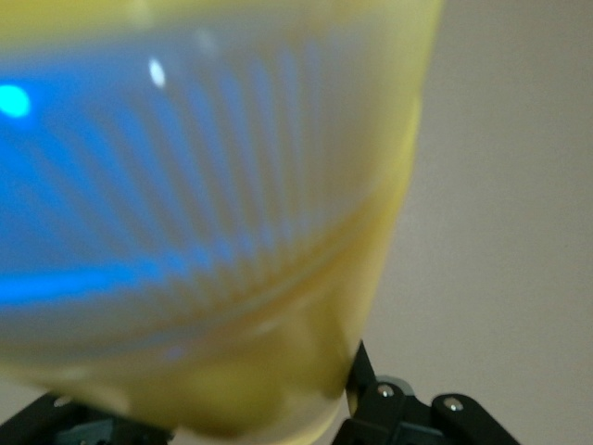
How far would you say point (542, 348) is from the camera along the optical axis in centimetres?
35.5

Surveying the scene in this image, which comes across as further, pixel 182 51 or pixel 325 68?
pixel 325 68

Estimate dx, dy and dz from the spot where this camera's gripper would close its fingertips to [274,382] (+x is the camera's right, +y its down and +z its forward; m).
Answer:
(0.003, -0.007, -0.045)

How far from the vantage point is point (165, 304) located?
0.163m

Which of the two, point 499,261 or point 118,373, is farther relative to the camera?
point 499,261

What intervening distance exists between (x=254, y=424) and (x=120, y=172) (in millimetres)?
131

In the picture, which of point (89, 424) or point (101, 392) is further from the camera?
point (101, 392)

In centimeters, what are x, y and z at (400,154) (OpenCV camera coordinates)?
(8.4, -5.7, 29.6)

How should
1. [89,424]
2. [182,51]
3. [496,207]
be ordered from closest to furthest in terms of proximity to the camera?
[89,424] → [182,51] → [496,207]

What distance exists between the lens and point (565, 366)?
35.3 centimetres

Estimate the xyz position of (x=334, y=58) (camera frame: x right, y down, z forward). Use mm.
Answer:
(21, -99, 215)

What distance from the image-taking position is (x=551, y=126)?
0.346 m

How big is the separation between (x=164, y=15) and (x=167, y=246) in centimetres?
12.3

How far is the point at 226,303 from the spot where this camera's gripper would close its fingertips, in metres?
0.032

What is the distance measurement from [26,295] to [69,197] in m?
0.048

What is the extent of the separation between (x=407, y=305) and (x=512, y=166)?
174mm

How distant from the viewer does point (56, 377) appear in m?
0.152

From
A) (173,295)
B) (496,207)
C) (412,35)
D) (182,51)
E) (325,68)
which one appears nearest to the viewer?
(173,295)

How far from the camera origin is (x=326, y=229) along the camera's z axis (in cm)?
22.1

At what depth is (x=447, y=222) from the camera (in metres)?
0.361

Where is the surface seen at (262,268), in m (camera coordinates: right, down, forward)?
(-0.019, 0.023, 0.185)

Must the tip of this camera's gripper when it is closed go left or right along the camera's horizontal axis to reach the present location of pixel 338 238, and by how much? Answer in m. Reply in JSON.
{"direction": "right", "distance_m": 0.036}

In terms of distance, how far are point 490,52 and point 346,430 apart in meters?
0.384

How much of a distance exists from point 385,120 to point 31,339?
0.768 feet

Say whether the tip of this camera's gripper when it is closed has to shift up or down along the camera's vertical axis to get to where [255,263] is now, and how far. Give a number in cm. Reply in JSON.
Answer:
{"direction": "up", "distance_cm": 3.9}

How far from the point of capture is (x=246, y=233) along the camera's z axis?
0.191m

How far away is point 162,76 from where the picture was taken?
0.186 meters
